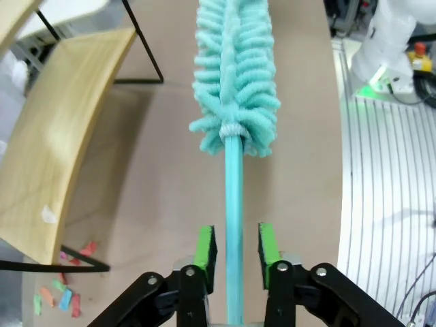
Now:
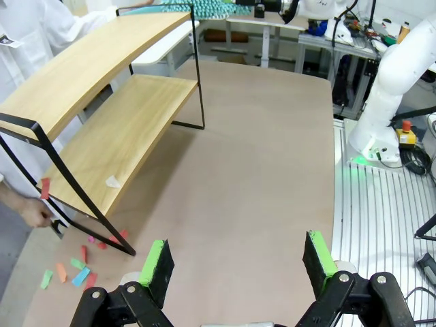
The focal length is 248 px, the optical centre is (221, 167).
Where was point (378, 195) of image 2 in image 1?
[392, 137]
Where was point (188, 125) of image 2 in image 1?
[141, 81]
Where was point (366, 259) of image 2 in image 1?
[382, 222]
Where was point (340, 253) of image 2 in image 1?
[352, 216]
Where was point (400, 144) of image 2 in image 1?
[414, 71]
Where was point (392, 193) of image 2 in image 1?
[407, 134]
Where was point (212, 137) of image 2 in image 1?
[176, 91]
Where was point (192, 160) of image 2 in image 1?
[154, 131]
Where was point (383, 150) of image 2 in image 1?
[395, 80]
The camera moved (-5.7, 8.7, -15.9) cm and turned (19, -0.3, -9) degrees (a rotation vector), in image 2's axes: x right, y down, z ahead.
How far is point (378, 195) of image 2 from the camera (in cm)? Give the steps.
In image 1: (392, 137)
Lens distortion: too large to triangulate
Depth by eye ≈ 70.9 cm
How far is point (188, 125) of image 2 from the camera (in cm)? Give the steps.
In image 1: (141, 81)
Lens distortion: too large to triangulate
Depth by eye ≈ 72.1 cm
